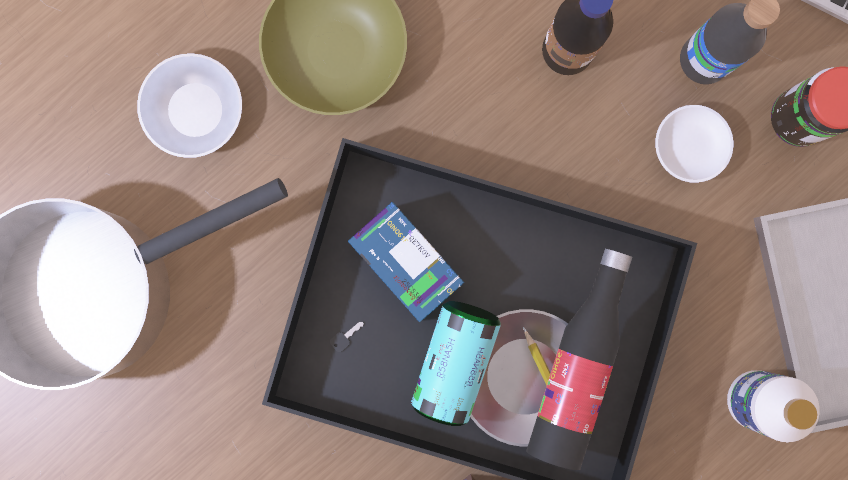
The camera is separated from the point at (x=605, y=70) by 1.34m.
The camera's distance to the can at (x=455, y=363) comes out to 1.23m.
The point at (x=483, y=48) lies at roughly 1.34m from the camera.
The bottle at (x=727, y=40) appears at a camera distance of 1.18m.
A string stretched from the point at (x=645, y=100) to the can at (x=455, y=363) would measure 0.38m.
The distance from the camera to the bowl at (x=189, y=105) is 1.33m.
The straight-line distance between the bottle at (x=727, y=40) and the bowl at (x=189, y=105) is 0.60m.
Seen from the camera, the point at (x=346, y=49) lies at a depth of 1.34m.
